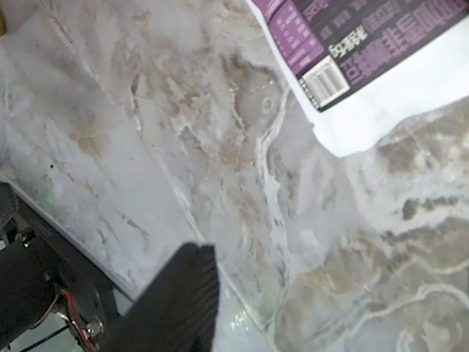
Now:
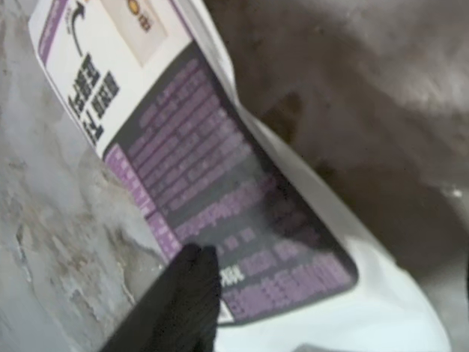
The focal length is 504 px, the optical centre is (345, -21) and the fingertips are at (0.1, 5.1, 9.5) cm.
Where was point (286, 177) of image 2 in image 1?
out of view
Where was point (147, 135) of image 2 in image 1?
out of view
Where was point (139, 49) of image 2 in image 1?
out of view
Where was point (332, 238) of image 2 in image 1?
out of view
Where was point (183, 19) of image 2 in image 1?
out of view
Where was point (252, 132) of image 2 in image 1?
out of view
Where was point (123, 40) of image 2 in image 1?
out of view
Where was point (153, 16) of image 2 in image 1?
out of view
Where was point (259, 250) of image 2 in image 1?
[385, 1]
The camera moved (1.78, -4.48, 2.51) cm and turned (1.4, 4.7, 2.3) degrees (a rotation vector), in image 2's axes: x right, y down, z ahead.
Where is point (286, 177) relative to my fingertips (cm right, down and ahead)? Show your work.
Match in image 1: out of view, so can't triangulate
Depth by eye ≈ 9.6 cm
Right of the camera ≈ -1.1 cm
Down from the camera ≈ 3.5 cm
From the fingertips = (right, down, depth) - fingertips = (-1.1, 3.5, 9.6) - (0.1, 5.1, 9.5) = (-1.2, -1.6, 0.1) cm
Between the fingers? maybe
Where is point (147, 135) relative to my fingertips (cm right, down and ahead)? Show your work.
Match in image 1: out of view, so can't triangulate
Depth by eye ≈ 12.3 cm
Right of the camera ≈ -4.8 cm
Down from the camera ≈ 3.6 cm
From the fingertips = (right, down, depth) - fingertips = (-4.8, 3.6, 12.3) - (0.1, 5.1, 9.5) = (-4.9, -1.5, 2.8) cm
Between the fingers? no
